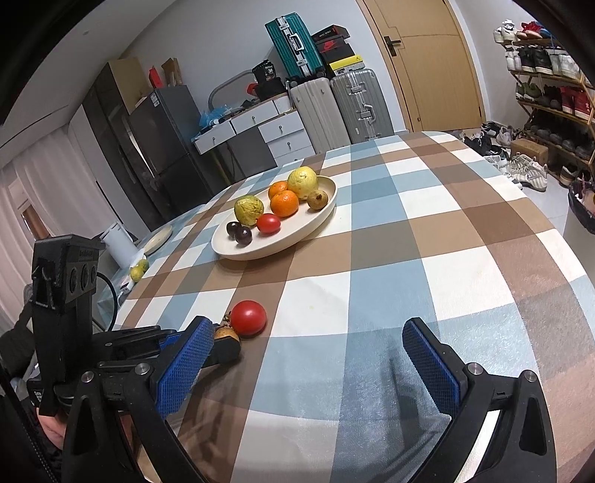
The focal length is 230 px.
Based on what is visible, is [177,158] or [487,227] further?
[177,158]

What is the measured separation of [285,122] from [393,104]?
3.479 feet

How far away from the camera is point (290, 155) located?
1.80 m

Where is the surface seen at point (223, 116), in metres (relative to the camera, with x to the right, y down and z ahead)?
(-0.667, -1.129, 1.771)

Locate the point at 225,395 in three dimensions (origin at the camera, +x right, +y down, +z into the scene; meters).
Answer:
(-0.058, 0.119, 0.144)

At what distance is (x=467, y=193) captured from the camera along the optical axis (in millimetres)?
220

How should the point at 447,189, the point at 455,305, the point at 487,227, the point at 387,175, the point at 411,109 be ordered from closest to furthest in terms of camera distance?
the point at 455,305
the point at 487,227
the point at 447,189
the point at 387,175
the point at 411,109

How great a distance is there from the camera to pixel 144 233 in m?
2.73

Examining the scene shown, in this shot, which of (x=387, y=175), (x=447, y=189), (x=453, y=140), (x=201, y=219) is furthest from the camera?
(x=201, y=219)

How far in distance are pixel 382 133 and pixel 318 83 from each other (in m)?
0.61

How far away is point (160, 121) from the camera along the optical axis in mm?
1668

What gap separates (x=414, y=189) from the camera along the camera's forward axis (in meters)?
0.27

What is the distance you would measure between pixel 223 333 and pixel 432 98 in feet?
8.04

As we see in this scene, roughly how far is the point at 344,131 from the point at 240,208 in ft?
5.09

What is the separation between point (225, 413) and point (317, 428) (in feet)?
0.24

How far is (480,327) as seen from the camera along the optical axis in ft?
0.35

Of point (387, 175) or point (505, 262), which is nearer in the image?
point (505, 262)

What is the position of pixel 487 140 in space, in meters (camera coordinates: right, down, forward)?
(1.302, -0.743, 1.071)

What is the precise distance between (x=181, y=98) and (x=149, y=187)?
3.541ft

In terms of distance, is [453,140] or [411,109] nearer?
[453,140]

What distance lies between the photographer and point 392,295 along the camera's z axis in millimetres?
162

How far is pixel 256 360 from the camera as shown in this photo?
16.3 cm

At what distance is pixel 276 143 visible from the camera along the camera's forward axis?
1751 millimetres
